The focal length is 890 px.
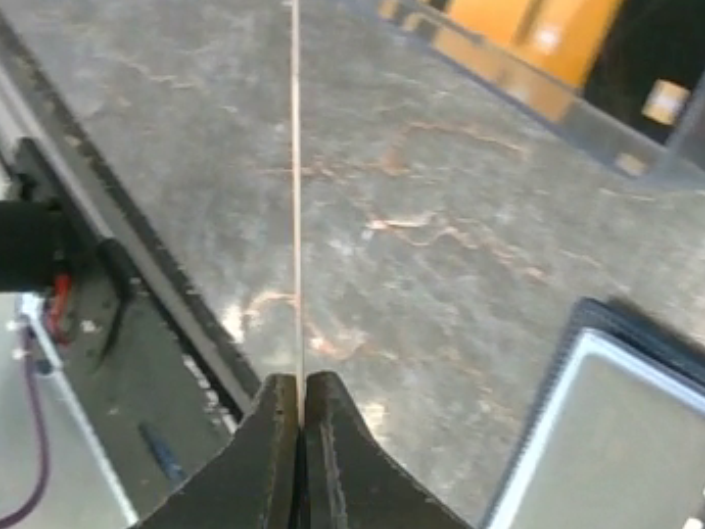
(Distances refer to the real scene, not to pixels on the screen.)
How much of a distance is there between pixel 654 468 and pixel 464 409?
0.291ft

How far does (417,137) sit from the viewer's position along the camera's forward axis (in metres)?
0.359

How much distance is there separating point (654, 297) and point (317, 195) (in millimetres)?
172

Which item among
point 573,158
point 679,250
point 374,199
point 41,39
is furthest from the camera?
point 41,39

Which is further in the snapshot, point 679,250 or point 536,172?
point 536,172

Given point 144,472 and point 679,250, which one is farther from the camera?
point 144,472

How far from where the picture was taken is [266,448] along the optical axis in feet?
0.340

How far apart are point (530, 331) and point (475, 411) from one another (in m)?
0.041

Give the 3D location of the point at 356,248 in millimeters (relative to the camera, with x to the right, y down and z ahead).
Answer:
(1, -7, 386)

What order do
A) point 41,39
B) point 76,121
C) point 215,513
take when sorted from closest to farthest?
point 215,513, point 76,121, point 41,39

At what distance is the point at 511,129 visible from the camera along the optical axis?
32.4 cm

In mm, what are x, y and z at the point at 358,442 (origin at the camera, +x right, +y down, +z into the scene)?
(1, 21, 106)

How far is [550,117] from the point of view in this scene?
12.08 inches

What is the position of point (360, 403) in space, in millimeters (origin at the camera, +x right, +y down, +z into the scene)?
(3, 61, 384)

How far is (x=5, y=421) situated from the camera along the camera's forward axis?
2.283 feet

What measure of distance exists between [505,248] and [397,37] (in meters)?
0.103

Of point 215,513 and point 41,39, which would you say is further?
point 41,39

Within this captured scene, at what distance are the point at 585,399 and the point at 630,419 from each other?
15 mm

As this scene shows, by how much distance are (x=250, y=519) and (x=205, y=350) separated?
1.330 ft

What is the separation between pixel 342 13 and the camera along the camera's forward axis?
394 millimetres

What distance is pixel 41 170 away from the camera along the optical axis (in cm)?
62.6

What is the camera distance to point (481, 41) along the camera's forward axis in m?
0.327

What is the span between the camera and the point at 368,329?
1.251 ft
